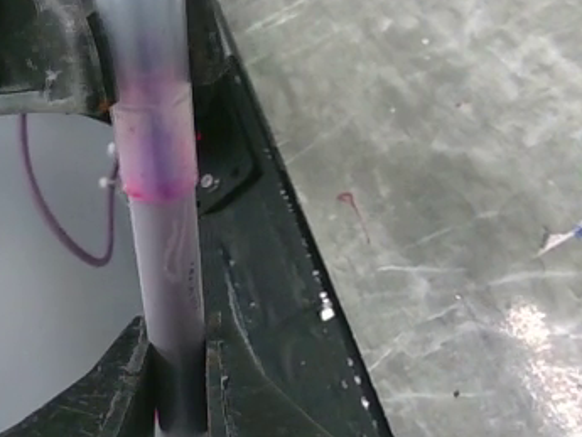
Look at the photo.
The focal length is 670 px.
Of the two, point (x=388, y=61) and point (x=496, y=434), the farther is point (x=388, y=61).
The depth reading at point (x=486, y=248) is 35.1 cm.
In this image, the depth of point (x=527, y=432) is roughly 31.4 cm.
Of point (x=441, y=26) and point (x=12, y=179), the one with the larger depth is point (x=12, y=179).
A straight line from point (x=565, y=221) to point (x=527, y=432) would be 10.0 cm long.
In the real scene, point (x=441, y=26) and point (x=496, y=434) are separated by 23.1 cm, point to point.
